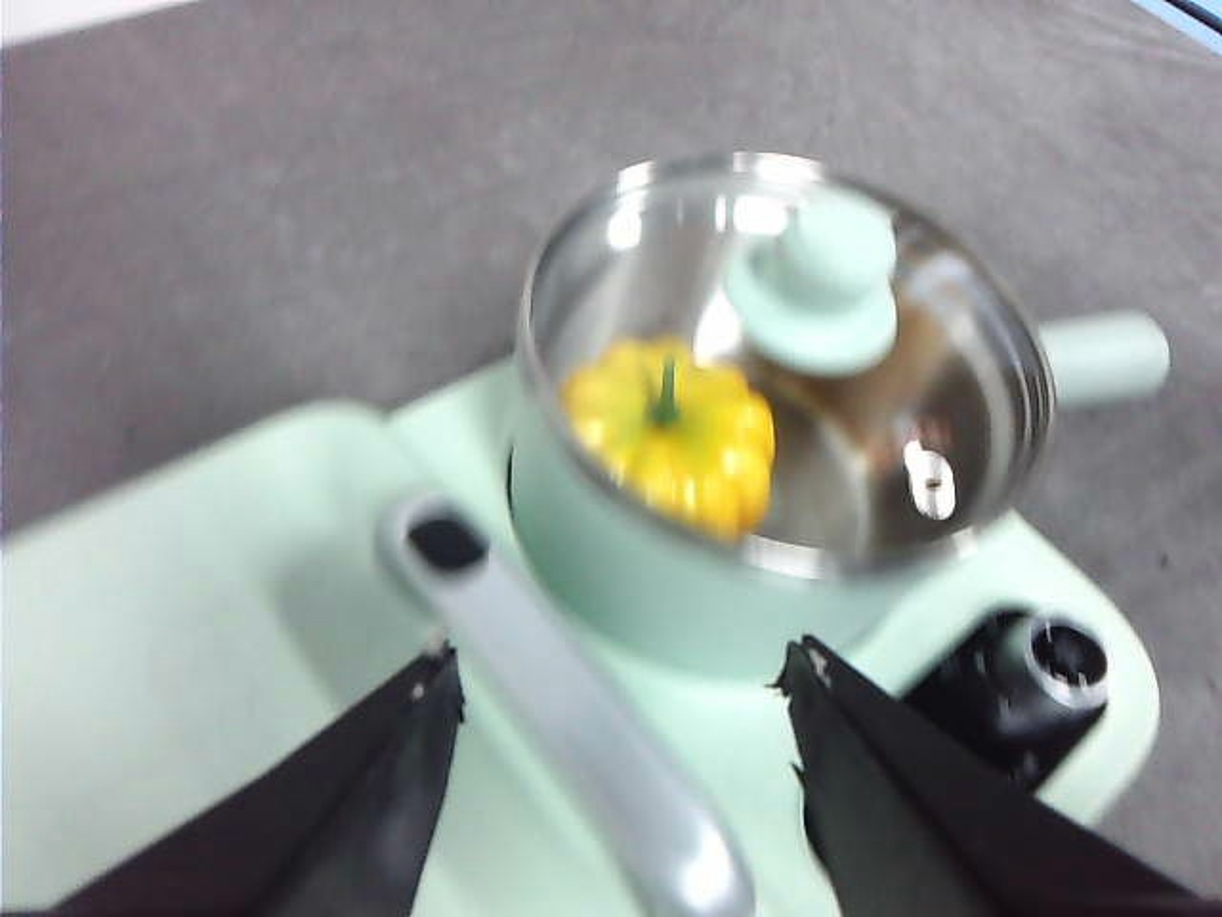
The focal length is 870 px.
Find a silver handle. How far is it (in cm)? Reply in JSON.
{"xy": [680, 860], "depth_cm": 19.6}
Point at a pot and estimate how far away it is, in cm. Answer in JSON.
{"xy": [617, 277], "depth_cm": 29.8}
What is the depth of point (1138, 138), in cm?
61.8
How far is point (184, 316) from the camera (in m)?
0.406
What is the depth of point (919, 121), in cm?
58.8
